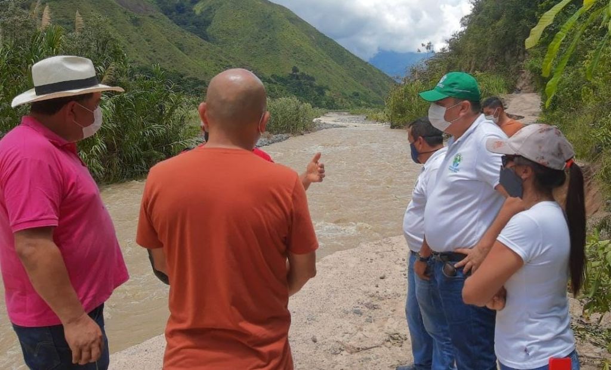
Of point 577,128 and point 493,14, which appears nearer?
point 577,128

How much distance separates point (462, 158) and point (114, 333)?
4.29 metres

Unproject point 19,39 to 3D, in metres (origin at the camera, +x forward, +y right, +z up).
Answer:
(11.61, -6.72, 3.42)

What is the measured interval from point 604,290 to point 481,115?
1.18 metres

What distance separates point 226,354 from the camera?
160 centimetres

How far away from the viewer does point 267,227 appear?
1.60 metres

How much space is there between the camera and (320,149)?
18.8 metres

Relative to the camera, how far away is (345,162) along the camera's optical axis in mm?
15492

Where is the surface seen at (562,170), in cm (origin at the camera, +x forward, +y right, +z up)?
(193, 100, 6)

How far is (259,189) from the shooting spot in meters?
1.57

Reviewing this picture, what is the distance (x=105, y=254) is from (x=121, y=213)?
8.26m

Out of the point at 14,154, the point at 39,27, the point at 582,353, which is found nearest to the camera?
the point at 14,154

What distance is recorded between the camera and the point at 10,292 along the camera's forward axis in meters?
2.12

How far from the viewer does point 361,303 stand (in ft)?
15.9

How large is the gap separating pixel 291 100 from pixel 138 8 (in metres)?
63.0

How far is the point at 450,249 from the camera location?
99.0 inches

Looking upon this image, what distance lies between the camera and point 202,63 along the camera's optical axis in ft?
218

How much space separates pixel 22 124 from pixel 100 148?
10.6 metres

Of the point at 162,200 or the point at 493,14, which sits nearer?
the point at 162,200

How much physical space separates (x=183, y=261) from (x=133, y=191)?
10780 mm

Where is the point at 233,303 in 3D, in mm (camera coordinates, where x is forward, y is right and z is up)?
(1614, -235, -386)

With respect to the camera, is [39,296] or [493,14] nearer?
[39,296]

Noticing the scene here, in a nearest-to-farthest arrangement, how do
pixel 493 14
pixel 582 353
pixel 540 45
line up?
pixel 582 353 → pixel 540 45 → pixel 493 14
